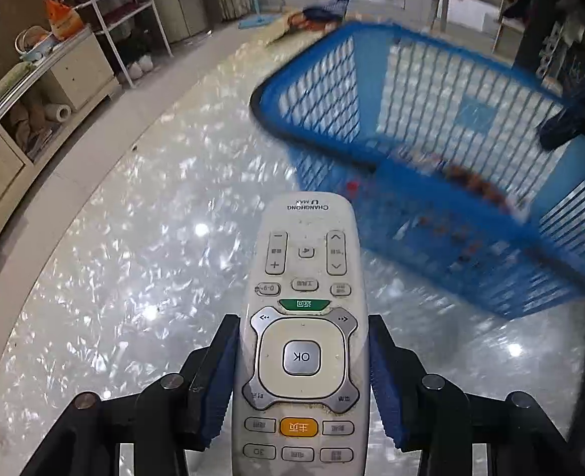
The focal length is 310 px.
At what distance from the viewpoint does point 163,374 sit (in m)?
0.232

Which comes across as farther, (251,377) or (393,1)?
(393,1)

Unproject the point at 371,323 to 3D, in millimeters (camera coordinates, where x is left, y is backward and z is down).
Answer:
(-29, -108, 31)

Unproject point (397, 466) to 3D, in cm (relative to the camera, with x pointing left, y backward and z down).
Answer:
(-7.8, -17.7, 17.3)

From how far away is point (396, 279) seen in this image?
0.252m

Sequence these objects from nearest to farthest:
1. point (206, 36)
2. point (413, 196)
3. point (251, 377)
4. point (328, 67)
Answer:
point (251, 377)
point (413, 196)
point (328, 67)
point (206, 36)

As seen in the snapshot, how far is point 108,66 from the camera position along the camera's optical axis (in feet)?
3.849

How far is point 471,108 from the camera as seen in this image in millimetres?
240

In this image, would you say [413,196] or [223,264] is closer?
[413,196]

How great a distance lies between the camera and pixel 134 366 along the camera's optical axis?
236mm

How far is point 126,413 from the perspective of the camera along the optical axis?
0.066m

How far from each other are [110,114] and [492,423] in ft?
5.353

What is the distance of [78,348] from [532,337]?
0.440m

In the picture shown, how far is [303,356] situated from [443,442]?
0.054 m

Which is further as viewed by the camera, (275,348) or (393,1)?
(393,1)

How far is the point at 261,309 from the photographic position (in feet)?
0.359

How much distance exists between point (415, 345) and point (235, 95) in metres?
0.385

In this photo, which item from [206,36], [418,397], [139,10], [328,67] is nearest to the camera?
[418,397]

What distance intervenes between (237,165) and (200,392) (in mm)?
289

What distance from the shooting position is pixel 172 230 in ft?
0.990

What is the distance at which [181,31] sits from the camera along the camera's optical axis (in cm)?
141.4

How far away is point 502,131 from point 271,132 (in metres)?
0.227

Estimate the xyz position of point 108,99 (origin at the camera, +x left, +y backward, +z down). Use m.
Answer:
(0.974, -1.301, -0.725)
